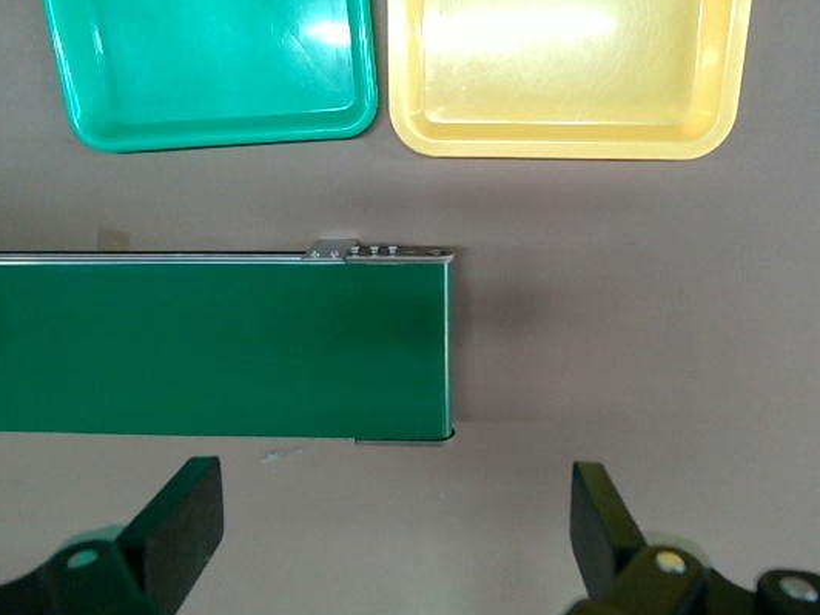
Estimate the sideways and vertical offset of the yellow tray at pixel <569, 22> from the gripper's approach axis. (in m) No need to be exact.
0.11 metres right; 0.21 metres up
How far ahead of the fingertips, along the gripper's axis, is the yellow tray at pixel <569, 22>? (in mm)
Around 325 millimetres
